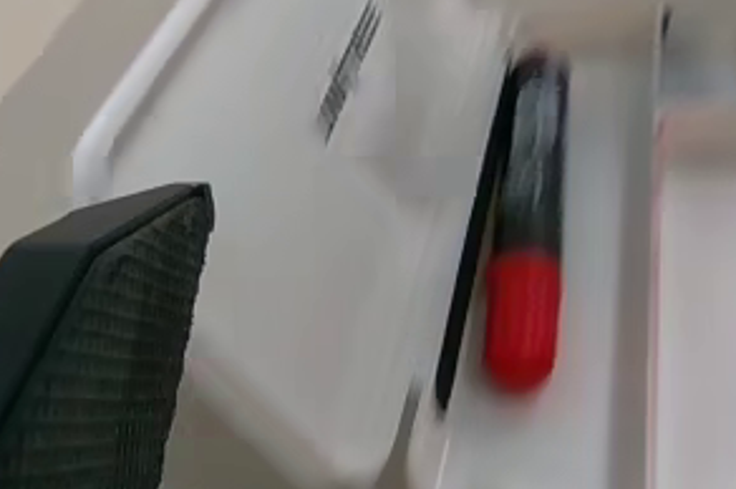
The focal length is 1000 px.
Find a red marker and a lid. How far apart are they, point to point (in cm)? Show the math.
Red marker: pixel (523, 268), depth ≈ 22.8 cm
Lid: pixel (321, 74), depth ≈ 23.1 cm
Difference across the image ≈ 6.5 cm
Depth difference = 23.1 − 22.8 = 0.3 cm
Straight-line distance = √(difference across the image² + depth difference²) = √(6.5² + 0.3²) = 6.5 cm
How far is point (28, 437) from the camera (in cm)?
6.3
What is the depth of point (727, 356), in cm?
21.3
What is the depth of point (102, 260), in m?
0.08
